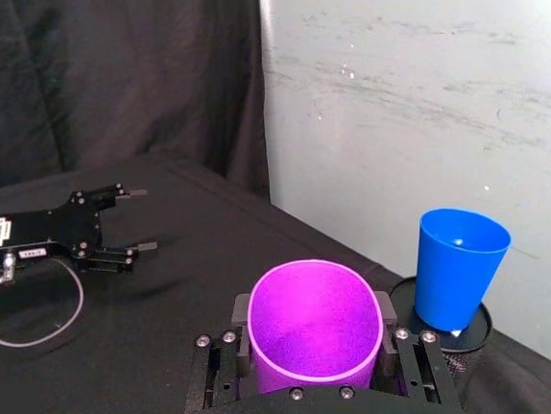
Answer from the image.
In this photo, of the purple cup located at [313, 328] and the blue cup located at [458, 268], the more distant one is the blue cup.
